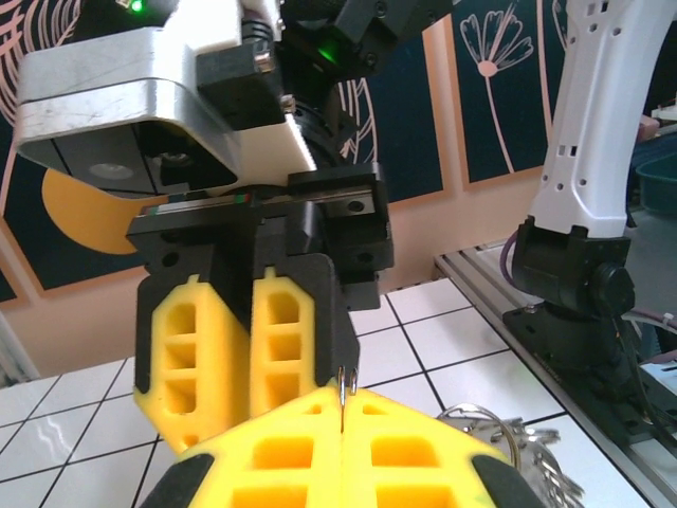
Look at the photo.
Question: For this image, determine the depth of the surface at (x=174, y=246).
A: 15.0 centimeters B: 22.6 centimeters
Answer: A

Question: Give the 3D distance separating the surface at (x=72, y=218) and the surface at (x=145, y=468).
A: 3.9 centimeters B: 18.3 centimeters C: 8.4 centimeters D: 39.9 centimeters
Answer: D

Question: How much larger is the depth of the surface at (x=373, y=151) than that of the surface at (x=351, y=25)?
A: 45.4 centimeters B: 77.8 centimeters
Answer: A

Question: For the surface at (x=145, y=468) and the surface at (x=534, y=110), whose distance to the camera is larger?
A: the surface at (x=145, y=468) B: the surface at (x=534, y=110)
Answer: B

